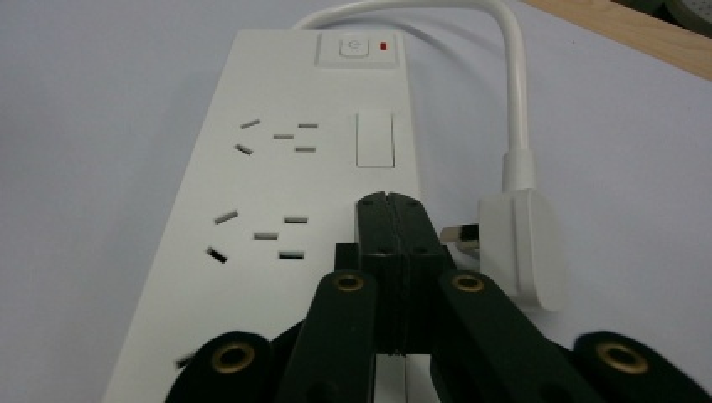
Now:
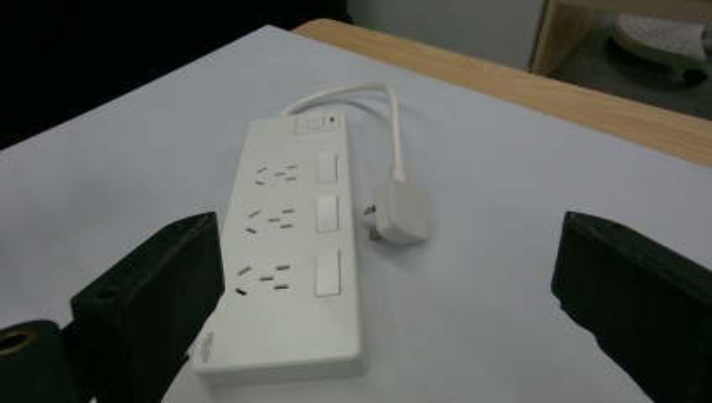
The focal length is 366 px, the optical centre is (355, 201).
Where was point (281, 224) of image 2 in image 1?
[279, 248]
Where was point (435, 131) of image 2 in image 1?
[544, 93]
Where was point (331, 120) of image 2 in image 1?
[382, 47]
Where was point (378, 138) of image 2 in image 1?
[450, 91]
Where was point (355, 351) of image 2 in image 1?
out of view
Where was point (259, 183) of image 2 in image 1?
[243, 151]
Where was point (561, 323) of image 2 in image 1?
out of view
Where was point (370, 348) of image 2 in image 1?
out of view
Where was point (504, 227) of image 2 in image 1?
[693, 297]
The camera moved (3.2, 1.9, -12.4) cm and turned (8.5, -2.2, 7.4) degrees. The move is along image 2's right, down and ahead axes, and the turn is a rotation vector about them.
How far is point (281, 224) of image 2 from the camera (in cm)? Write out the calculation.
Match in image 1: (279, 248)
Lens distortion: small
With the camera's turn undone = (279, 248) rotated by (-8.5, 2.2, -7.4) degrees = (302, 313)
Parallax in y = 313 - 224 = 89 px
Pixels from centre = 313 - 201 = 112 px
Depth = (focal length · move down - pixels from centre · move ahead) / parallax = (366 · 1.9 - 112 · (-12.4)) / 89 = (695.4 - (-1388.8)) / 89 = 2084.2 / 89 = 23.4 cm
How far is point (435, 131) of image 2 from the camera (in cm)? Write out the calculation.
Match in image 1: (544, 93)
Lens distortion: small
With the camera's turn undone = (544, 93) rotated by (-8.5, 2.2, -7.4) degrees = (543, 125)
Parallax in x = 543 - 435 = 108 px
Pixels from centre = 543 - 355 = 188 px
Depth = (focal length · move right - pixels from centre · move ahead) / parallax = (366 · 3.2 - 188 · (-12.4)) / 108 = (1171.2 - (-2331.2)) / 108 = 3502.4 / 108 = 32.4 cm
